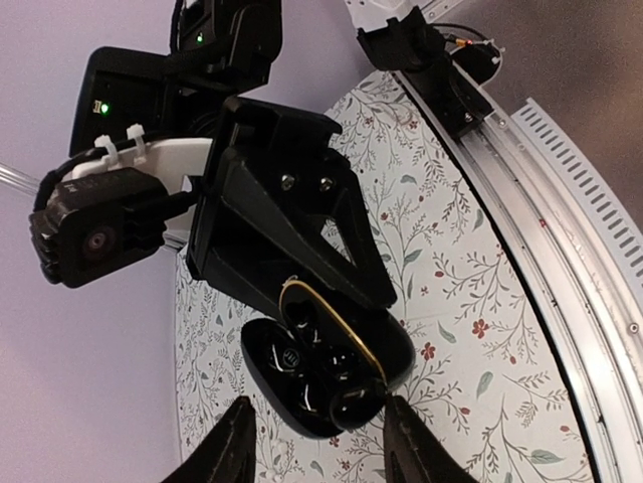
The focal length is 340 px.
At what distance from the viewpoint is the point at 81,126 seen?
0.514 ft

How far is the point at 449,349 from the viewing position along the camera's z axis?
0.33 m

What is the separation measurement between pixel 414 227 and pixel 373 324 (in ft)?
1.05

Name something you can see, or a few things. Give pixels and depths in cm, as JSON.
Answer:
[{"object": "case", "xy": [296, 367], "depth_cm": 11.7}]

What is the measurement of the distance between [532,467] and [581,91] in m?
0.41

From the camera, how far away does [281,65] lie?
0.58 metres

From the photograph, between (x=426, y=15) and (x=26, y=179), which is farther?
(x=26, y=179)

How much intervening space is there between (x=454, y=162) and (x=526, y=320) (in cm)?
22.0

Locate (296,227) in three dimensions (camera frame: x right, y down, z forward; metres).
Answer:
(-0.008, -0.003, 0.125)

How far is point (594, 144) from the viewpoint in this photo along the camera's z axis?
0.911 ft

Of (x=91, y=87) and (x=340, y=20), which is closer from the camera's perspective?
(x=91, y=87)

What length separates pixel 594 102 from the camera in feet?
0.93

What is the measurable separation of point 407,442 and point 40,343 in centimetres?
76.1

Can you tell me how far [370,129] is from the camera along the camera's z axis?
20.81 inches

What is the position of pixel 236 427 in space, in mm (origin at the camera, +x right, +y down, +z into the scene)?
(-20, 46, 74)

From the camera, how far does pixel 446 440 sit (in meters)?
0.29

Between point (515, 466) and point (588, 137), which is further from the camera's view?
point (588, 137)

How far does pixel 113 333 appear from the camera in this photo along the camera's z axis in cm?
66.3
